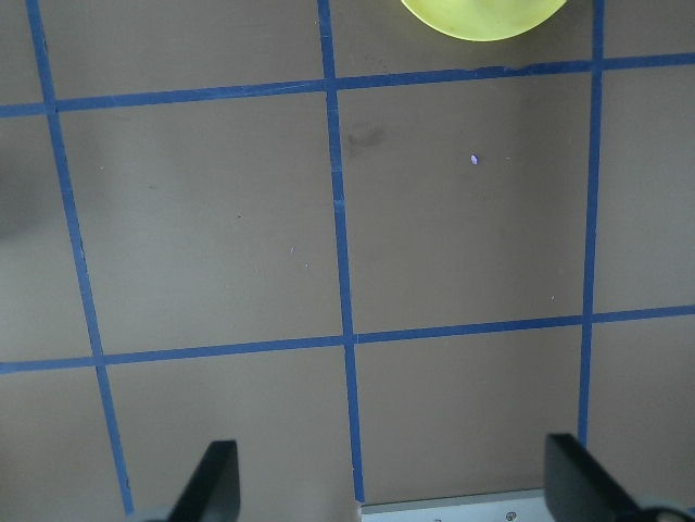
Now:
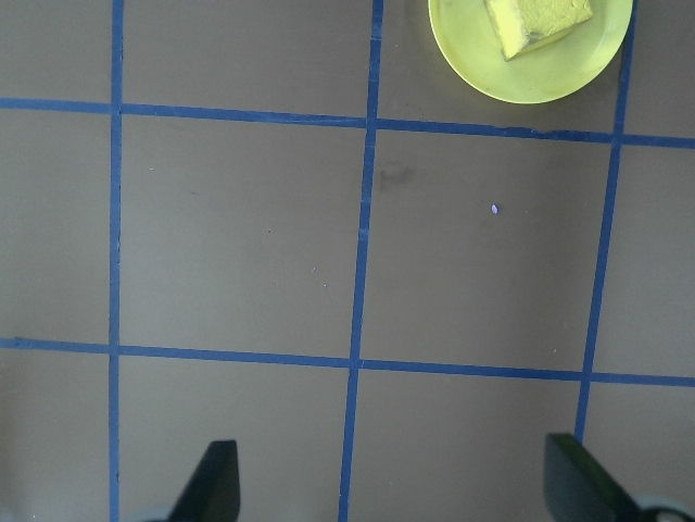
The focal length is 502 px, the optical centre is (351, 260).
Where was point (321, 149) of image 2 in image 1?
[281, 120]
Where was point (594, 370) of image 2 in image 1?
[595, 311]
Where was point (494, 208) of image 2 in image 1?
[474, 158]
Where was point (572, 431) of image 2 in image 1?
[579, 374]
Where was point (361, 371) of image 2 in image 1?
[356, 346]
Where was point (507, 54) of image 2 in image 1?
out of view
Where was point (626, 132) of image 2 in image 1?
[606, 56]
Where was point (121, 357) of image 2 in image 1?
[108, 367]
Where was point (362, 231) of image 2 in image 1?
[337, 202]
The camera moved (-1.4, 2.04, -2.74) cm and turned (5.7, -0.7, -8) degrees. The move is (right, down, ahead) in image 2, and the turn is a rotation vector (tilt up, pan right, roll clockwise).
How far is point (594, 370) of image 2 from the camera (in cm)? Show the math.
Same point in image 1: (595, 311)
Lens distortion: small
Without the rotation = (595, 311) rotated by (-5.7, 0.7, 8) degrees = (594, 397)
Shift in y = 397 - 370 = 27 px
Pixels from centre = 397 - 260 = 137 px
Depth = (focal length * move down - pixels from centre * move ahead) / shift = (502 * 2.04 - 137 * (-2.74)) / 27 = (1024.08 - (-375.38)) / 27 = 1399.46 / 27 = 51.8 cm
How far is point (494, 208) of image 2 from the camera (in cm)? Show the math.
Same point in image 1: (474, 158)
Lens distortion: small
Without the rotation = (474, 158) rotated by (-5.7, 0.7, 8) degrees = (488, 227)
Shift in y = 227 - 208 = 19 px
Pixels from centre = 227 - 260 = -33 px
Depth = (focal length * move down - pixels from centre * move ahead) / shift = (502 * 2.04 - (-33) * (-2.74)) / 19 = (1024.08 - 90.42) / 19 = 933.66 / 19 = 49.1 cm
